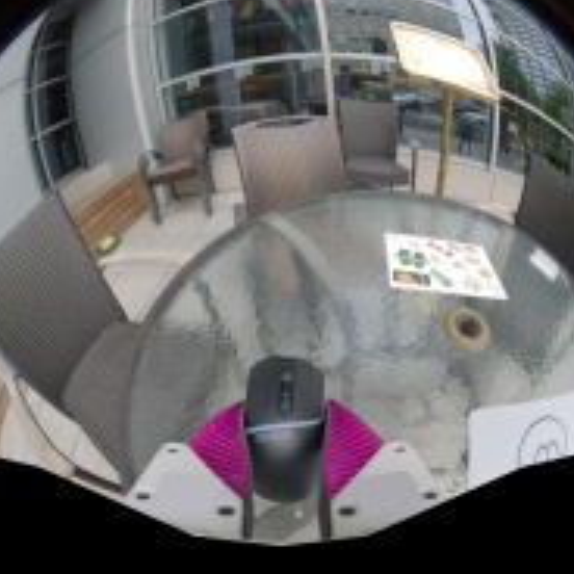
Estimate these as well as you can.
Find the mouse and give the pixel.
[285, 428]
